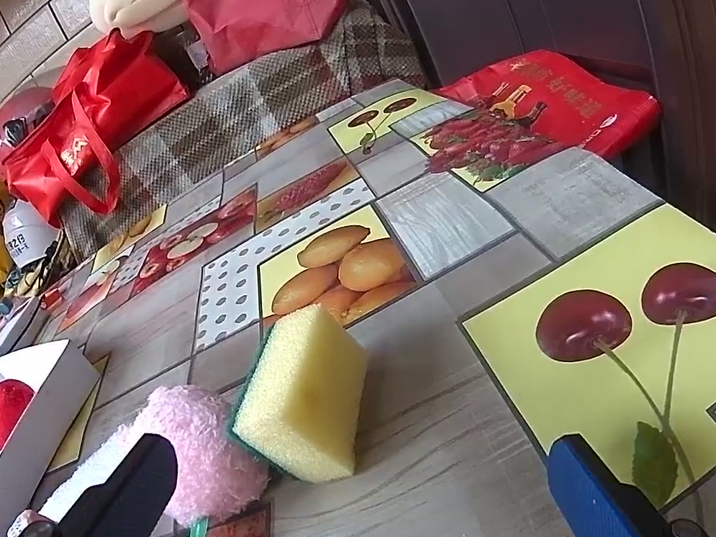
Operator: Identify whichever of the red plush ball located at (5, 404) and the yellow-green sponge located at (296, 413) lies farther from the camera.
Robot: The red plush ball.
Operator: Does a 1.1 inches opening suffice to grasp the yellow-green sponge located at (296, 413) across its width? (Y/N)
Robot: N.
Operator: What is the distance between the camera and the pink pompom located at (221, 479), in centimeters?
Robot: About 15.2 centimeters.
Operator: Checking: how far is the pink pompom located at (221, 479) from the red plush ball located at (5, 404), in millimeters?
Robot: About 265 millimeters.
